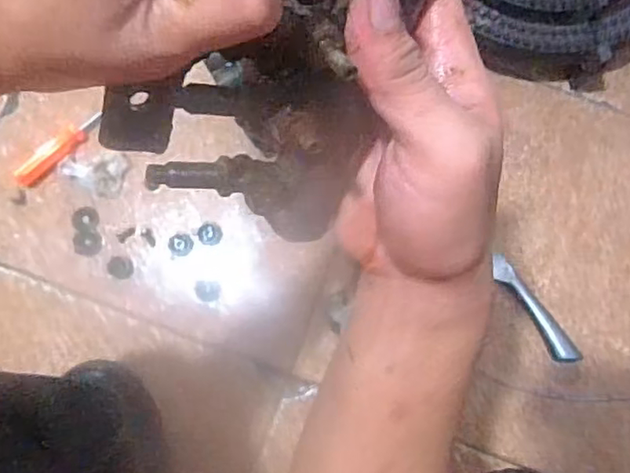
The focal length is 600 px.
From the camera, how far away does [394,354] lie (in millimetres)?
260

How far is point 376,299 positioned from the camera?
25.1 centimetres

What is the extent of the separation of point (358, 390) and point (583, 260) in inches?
18.26

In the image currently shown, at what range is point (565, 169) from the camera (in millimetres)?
662

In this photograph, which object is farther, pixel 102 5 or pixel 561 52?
pixel 561 52

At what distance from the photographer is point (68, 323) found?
65.1 cm

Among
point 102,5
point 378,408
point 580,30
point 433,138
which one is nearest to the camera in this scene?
point 102,5

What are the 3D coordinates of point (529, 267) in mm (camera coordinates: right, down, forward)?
(233, 34, 649)

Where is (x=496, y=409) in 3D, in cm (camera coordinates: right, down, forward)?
(19.2, 18.4, 62.8)

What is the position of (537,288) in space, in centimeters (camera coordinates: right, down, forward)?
(24.1, 5.6, 64.5)

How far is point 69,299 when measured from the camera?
25.75 inches

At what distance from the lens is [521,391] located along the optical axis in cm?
63.0

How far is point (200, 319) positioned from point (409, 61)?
515 millimetres

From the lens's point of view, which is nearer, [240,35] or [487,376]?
[240,35]

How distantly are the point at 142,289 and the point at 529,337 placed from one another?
0.420 m

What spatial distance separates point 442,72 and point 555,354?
508mm

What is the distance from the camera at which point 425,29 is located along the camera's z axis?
20.0 cm

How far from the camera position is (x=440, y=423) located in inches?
10.71

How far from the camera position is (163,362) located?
0.647m

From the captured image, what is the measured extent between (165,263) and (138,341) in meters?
0.089

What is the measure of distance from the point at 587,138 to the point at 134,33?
62.3 centimetres

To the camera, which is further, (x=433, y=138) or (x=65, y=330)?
(x=65, y=330)

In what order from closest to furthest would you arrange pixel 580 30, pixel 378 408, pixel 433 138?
pixel 433 138 → pixel 378 408 → pixel 580 30
